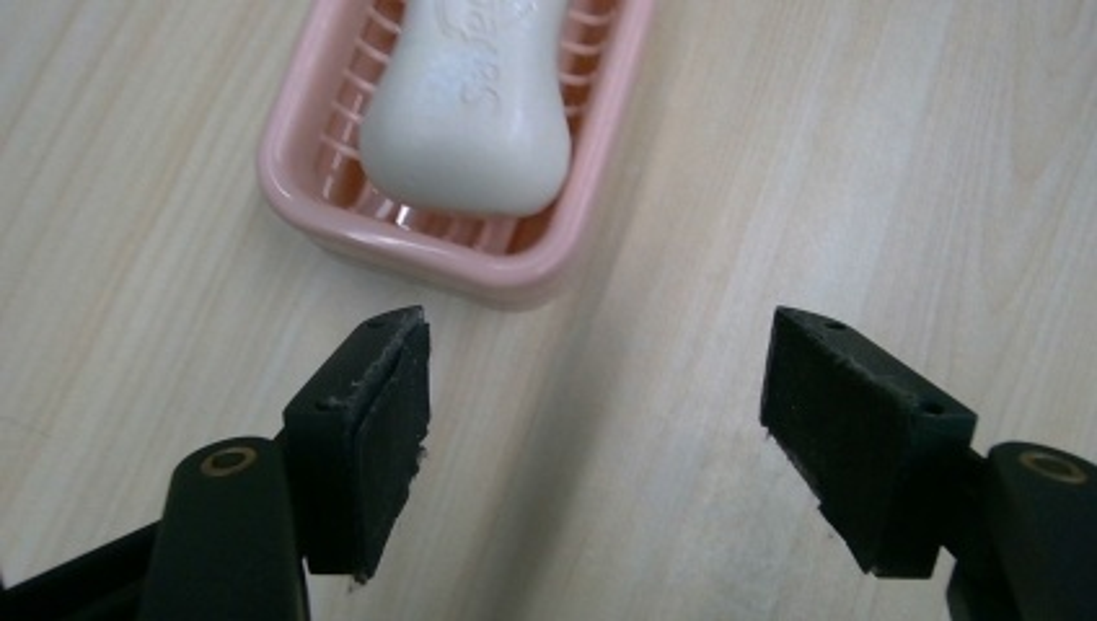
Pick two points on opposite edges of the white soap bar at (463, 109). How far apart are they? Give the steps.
Actual size: about 4.7 cm
Edge pixels: (366, 109), (565, 109)
Size in the image = 565 - 366 = 199 px
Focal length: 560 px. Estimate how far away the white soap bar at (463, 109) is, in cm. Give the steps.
Distance = focal length * actual size / size in the image = 560 * 4.7 / 199 = 13.2 cm
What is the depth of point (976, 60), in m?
0.18
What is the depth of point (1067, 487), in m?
0.06
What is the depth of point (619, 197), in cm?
17.3
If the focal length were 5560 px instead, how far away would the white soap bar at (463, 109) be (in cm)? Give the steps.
Distance = focal length * actual size / size in the image = 5560 * 4.7 / 199 = 131.3 cm
